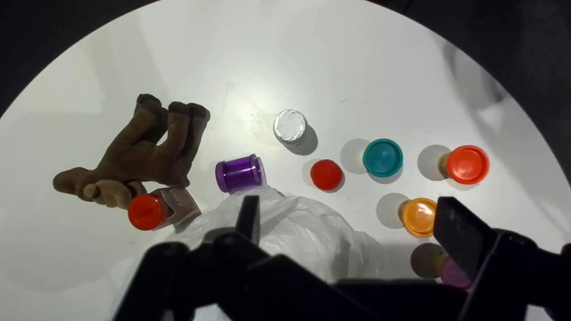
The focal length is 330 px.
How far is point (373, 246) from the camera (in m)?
0.479
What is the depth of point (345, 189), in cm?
48.4
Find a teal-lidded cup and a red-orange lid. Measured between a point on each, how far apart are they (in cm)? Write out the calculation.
Teal-lidded cup: pixel (383, 153), depth ~ 43.3 cm
Red-orange lid: pixel (469, 163), depth ~ 42.9 cm
Difference across the image ~ 11.1 cm
Depth difference = 43.3 - 42.9 = 0.4 cm
Total distance = sqrt(difference across the image**2 + depth difference**2) = sqrt(11.1**2 + 0.4**2) = 11.1 cm
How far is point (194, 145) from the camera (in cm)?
48.7
